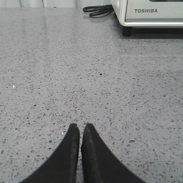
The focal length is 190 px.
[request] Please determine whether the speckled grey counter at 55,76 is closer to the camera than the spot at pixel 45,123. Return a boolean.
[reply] false
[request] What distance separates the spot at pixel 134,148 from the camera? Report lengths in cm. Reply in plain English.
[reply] The scene depth at the spot at pixel 134,148 is 16.6 cm.
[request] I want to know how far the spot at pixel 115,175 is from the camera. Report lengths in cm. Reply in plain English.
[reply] The z-distance from the camera to the spot at pixel 115,175 is 6.6 cm.
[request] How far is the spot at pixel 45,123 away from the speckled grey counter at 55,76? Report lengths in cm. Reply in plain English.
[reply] The spot at pixel 45,123 and the speckled grey counter at 55,76 are 8.8 cm apart.
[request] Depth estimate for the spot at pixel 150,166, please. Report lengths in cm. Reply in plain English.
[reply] The photo places the spot at pixel 150,166 at a depth of 15.4 cm.
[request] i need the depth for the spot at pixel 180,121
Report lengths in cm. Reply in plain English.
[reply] The distance from the camera to the spot at pixel 180,121 is 19.2 cm.
